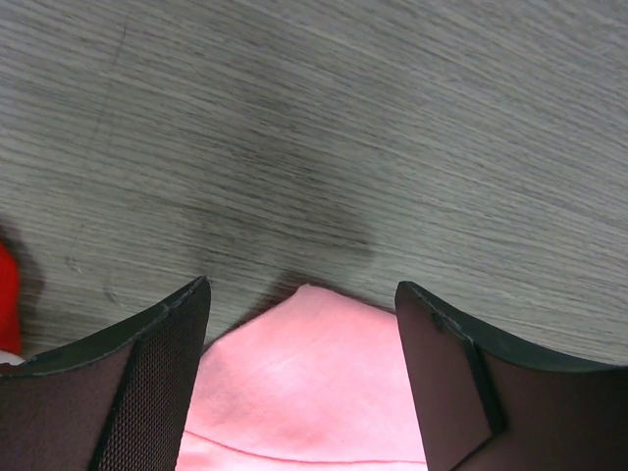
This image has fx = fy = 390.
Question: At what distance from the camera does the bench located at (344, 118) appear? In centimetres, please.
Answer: About 14.6 cm.

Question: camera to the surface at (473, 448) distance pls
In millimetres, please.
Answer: Somewhere near 82 mm.

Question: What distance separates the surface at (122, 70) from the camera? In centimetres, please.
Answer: It's 12.5 cm away.

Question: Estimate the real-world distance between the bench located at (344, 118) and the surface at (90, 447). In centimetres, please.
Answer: I'd say 12.5 cm.

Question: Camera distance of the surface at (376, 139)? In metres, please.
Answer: Approximately 0.152 m.

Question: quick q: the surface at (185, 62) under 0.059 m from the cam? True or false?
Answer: False

